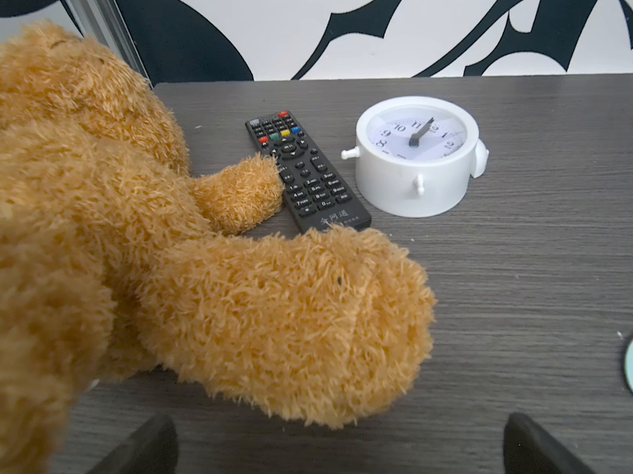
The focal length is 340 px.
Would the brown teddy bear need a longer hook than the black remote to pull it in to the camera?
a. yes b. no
b

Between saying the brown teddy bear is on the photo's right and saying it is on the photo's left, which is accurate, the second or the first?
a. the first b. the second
b

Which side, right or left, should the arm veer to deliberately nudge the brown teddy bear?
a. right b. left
b

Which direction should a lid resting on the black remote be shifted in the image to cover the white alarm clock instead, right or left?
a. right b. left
a

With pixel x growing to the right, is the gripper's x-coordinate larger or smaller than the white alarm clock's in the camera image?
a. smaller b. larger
a

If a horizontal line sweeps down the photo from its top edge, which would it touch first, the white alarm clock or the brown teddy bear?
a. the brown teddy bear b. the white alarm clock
b

